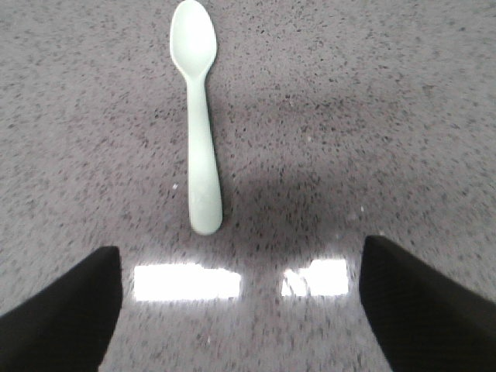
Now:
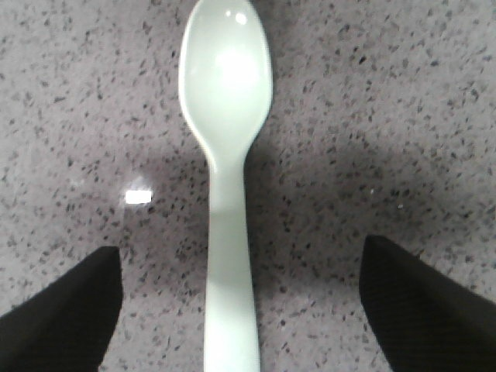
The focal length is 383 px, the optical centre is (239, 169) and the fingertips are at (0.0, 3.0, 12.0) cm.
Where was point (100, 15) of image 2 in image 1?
[130, 20]
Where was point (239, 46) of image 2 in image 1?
[199, 23]
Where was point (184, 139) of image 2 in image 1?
[173, 77]
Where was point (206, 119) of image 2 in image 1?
[184, 60]
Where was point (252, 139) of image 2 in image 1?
[208, 67]
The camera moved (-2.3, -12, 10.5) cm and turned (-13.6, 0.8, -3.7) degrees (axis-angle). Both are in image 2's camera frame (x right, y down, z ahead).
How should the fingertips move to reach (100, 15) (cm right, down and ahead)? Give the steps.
In image 1: (130, 20)
Lens distortion: small
Corrected for the turn = (130, 20) rotated by (13.6, -0.8, 3.7) degrees = (123, -107)
Shift in y = -107 - 15 = -122 px
Pixels from centre = -107 - 169 = -276 px
Depth = (focal length * move down - pixels from centre * move ahead) / shift = (383 * (-12) - (-276) * 10.5) / (-122) = (-4596 - (-2898)) / (-122) = -1698 / (-122) = 13.9 cm
Right of the camera = (x - centre x) * depth / focal length = (100 - 239) * 13.9 / 383 = -5.0 cm
Down from the camera = (y - centre y) * depth / focal length = (15 - 169) * 13.9 / 383 = -5.6 cm
From the fingertips = (right, down, depth) - fingertips = (-5.0, -5.6, 13.9) - (0.0, 3.0, 12.0) = (-5.0, -8.6, 1.9) cm
Would the fingertips close on that exact spot? no
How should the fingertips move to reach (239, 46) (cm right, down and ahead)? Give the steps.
In image 1: (199, 23)
Lens distortion: small
Corrected for the turn = (199, 23) rotated by (13.6, -0.8, 3.7) degrees = (202, -97)
Shift in y = -97 - 46 = -143 px
Pixels from centre = -97 - 169 = -266 px
Depth = (focal length * move down - pixels from centre * move ahead) / shift = (383 * (-12) - (-266) * 10.5) / (-143) = (-4596 - (-2793)) / (-143) = -1803 / (-143) = 12.6 cm
Right of the camera = (x - centre x) * depth / focal length = (239 - 239) * 12.6 / 383 = 0.0 cm
Down from the camera = (y - centre y) * depth / focal length = (46 - 169) * 12.6 / 383 = -4.0 cm
From the fingertips = (right, down, depth) - fingertips = (0.0, -4.0, 12.6) - (0.0, 3.0, 12.0) = (0.0, -7.0, 0.6) cm
Would the fingertips close on that exact spot? no
